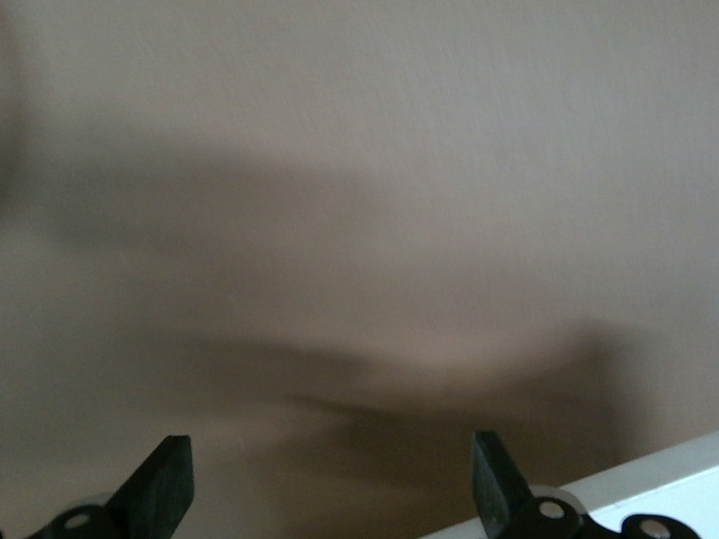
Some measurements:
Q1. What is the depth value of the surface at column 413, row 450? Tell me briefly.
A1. 20.9 centimeters or so.

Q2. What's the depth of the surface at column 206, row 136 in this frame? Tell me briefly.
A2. 16.9 centimeters from the camera.

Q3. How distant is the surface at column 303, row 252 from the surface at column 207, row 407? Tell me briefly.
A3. Roughly 7.7 centimeters in a straight line.

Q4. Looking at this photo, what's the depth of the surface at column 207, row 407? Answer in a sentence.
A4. Its depth is about 19.6 centimeters.

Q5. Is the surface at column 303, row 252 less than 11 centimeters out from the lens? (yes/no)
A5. No.

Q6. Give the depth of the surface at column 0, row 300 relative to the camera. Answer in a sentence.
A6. The camera is 17.8 centimeters from the surface at column 0, row 300.

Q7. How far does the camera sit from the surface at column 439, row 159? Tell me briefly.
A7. 17.8 centimeters, roughly.

